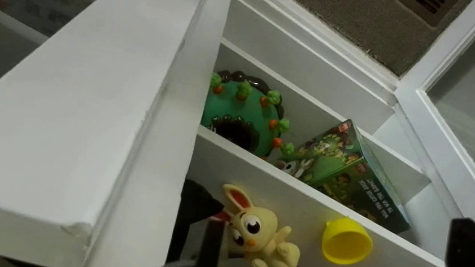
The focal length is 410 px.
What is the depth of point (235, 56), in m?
0.689
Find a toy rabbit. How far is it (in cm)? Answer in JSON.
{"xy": [261, 236], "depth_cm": 47.2}
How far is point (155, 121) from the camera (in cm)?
35.7
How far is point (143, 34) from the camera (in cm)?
27.5
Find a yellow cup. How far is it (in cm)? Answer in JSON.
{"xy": [348, 241], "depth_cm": 50.2}
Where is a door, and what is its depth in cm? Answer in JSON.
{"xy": [38, 119], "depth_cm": 17.0}
